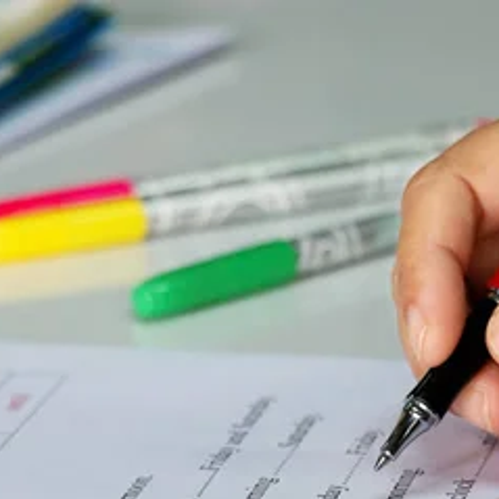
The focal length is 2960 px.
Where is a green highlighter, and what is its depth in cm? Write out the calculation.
Pixel: (266, 268)
Endpoints: (132, 305), (399, 228)
Size in pixels = √((399 - 132)² + (305 - 228)²) = 278 px
Physical size ≈ 6.3 cm
Distance from the camera = focal length · physical size / size in pixels = 2960 · 6.3 / 278 = 67.1 cm
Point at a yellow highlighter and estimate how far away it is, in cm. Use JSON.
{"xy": [203, 197], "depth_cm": 71.1}
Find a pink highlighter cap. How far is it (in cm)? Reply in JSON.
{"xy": [53, 201], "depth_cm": 70.7}
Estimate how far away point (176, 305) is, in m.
0.662
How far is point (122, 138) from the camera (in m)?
0.775
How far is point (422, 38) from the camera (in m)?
0.846
